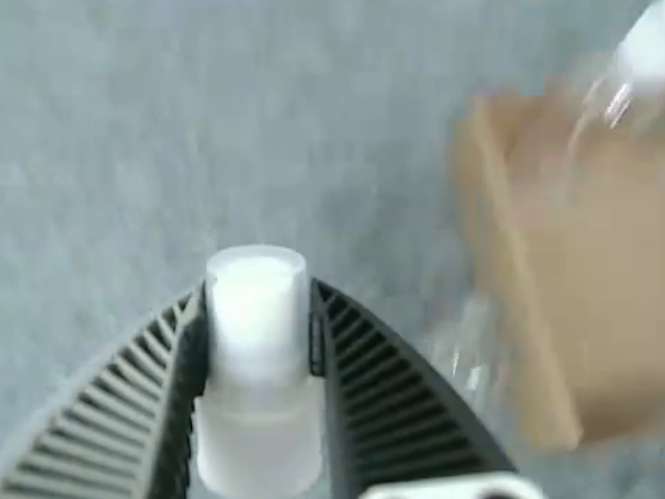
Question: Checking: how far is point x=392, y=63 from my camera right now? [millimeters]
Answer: The depth is 319 mm.

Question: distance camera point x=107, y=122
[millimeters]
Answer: I'd say 305 mm.

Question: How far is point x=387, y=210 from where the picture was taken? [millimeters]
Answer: It's 297 mm away.

